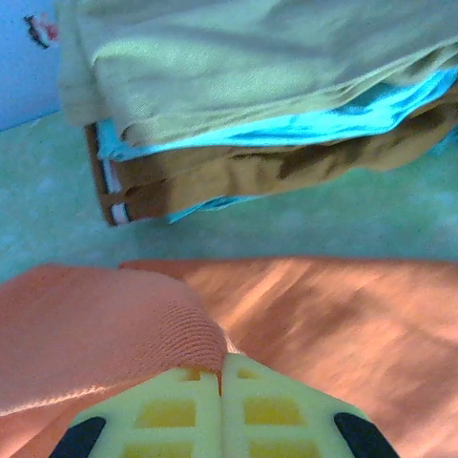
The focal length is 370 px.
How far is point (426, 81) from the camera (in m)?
0.322
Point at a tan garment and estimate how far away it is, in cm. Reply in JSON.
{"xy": [164, 183], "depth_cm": 35.3}
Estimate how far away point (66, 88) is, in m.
0.314
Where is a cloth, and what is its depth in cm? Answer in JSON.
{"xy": [176, 69], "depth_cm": 29.6}
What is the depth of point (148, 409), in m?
0.069
